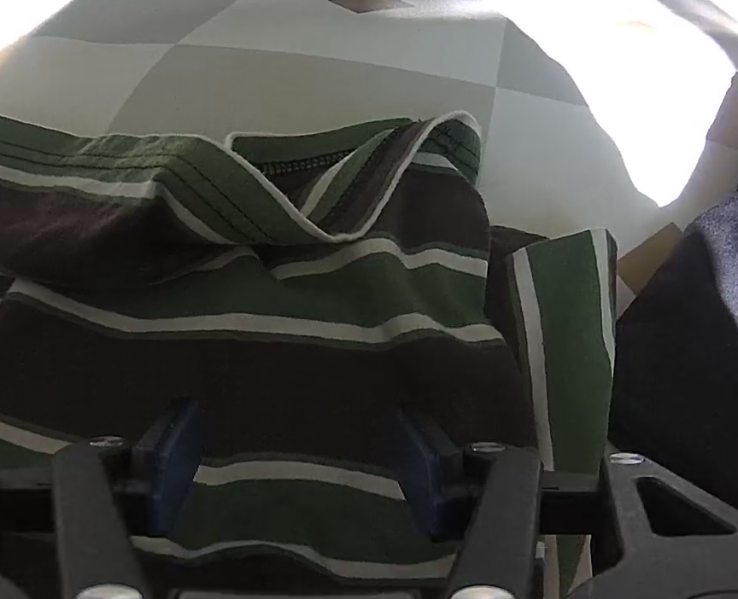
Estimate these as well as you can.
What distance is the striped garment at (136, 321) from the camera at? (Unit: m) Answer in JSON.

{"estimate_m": 0.199}

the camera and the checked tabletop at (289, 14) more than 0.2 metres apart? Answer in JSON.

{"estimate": true}

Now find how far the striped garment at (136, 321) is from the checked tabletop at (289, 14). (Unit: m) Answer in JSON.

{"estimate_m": 0.234}

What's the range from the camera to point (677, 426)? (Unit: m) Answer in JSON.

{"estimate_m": 0.174}

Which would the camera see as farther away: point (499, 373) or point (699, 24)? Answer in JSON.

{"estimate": "point (699, 24)"}

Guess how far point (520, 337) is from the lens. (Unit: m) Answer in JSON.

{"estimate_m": 0.193}

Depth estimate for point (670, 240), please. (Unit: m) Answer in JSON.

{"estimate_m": 0.242}

